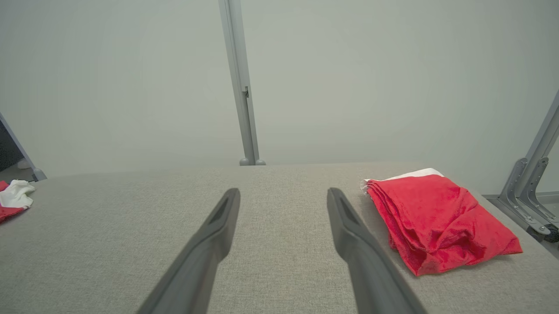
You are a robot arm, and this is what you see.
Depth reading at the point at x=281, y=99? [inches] About 27.9 in
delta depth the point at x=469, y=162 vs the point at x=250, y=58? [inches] About 4.2 in
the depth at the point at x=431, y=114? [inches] About 27.2 in
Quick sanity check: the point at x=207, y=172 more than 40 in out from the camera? No
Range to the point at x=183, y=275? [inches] About 2.5 in
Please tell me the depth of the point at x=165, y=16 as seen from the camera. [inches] About 24.6 in
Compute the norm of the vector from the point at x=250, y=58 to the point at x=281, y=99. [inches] About 6.1 in
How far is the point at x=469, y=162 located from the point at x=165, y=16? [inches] About 44.3 in
